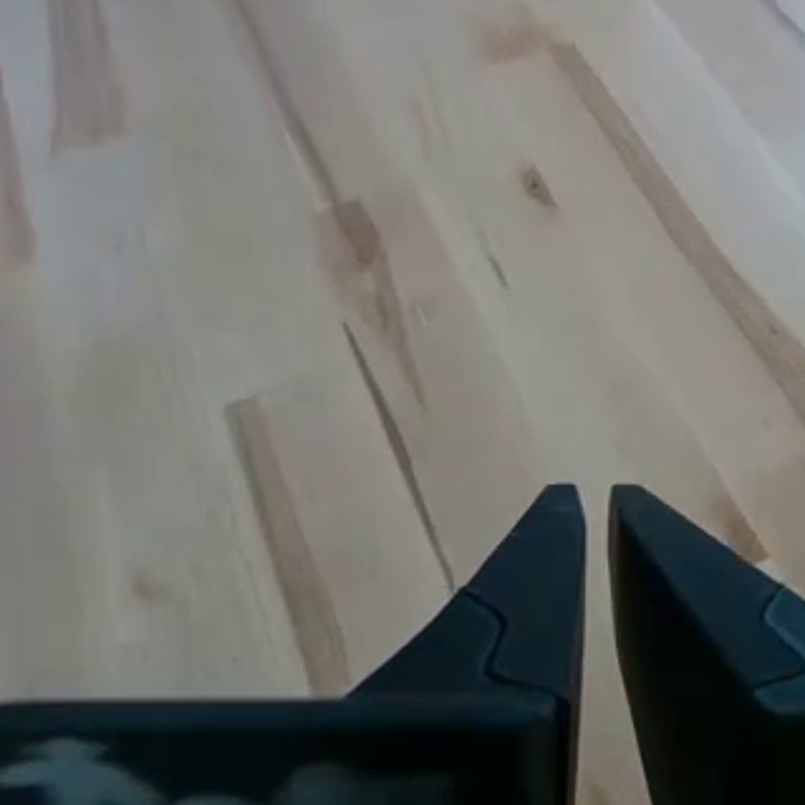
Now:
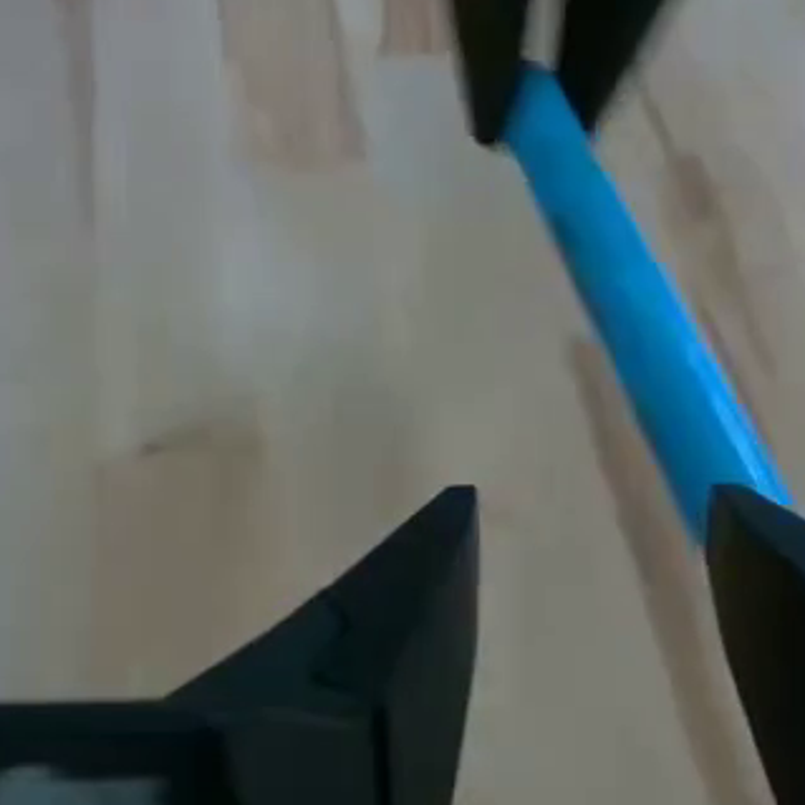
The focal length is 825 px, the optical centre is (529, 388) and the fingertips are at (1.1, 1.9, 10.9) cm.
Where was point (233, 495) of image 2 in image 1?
out of view
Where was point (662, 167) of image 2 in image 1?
[323, 214]
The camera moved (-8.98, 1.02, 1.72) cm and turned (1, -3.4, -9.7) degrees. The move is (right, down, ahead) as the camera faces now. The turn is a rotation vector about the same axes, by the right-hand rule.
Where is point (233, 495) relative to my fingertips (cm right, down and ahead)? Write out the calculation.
In image 1: out of view, so can't triangulate
Depth ≈ 21.2 cm
Right of the camera = (x - centre x) · depth / focal length = (233 - 529) · 21.2 / 825 = -7.6 cm
Down from the camera = (y - centre y) · depth / focal length = (495 - 388) · 21.2 / 825 = 2.7 cm
Offset = (right, down, depth) - fingertips = (-7.6, 2.7, 21.2) - (1.1, 1.9, 10.9) = (-8.7, 0.8, 10.3) cm
If I closed now, would that point be between the fingertips? no
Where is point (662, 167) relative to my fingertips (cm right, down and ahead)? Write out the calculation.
In image 1: (323, 214)
Lens distortion: small
Corrected for the turn = (323, 214) rotated by (-1, 3.4, 9.7) degrees = (405, 203)
Disparity in x = 405 - 662 = -257 px
Pixels from centre = 405 - 529 = -124 px
Depth = (focal length · move right - pixels from centre · move ahead) / disparity = (825 · (-8.98) - (-124) · 1.72) / (-257) = (-7408.5 - (-213.28)) / (-257) = -7195.22 / (-257) = 28.0 cm
Right of the camera = (x - centre x) · depth / focal length = (662 - 529) · 28.0 / 825 = 4.5 cm
Down from the camera = (y - centre y) · depth / focal length = (167 - 388) · 28.0 / 825 = -7.5 cm
Offset = (right, down, depth) - fingertips = (4.5, -7.5, 28.0) - (1.1, 1.9, 10.9) = (3.4, -9.4, 17.1) cm
If I closed now, would that point be between the fingertips? no
